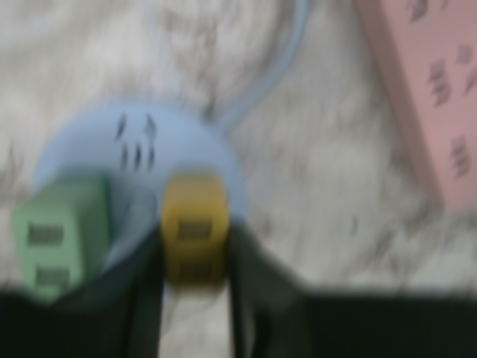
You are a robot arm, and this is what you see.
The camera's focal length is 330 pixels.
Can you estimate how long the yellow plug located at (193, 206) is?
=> Roughly 4.9 cm.
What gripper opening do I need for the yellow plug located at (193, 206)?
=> Roughly 2.5 cm.
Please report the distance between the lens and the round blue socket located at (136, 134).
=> Roughly 15.4 cm.
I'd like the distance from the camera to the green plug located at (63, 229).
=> Roughly 11.7 cm.
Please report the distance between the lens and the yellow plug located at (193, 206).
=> Roughly 12.3 cm.
